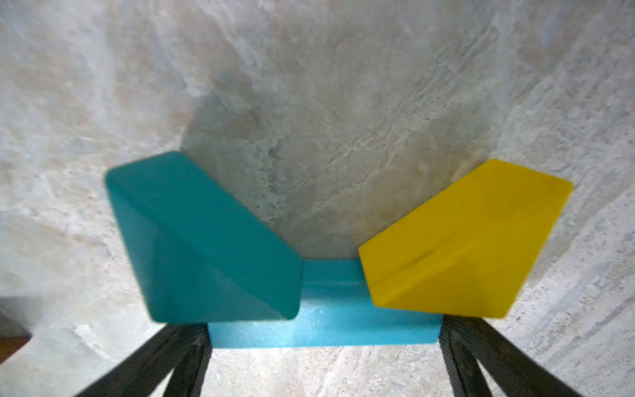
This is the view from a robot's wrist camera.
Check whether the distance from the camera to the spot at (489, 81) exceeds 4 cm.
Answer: yes
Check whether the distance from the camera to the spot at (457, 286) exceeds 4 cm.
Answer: yes
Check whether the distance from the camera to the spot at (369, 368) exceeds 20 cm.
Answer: no
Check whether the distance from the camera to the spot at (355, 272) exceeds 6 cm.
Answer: yes
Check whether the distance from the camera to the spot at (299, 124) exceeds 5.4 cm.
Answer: yes
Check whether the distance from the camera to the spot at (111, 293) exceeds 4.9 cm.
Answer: yes
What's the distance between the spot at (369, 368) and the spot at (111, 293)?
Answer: approximately 11.8 cm
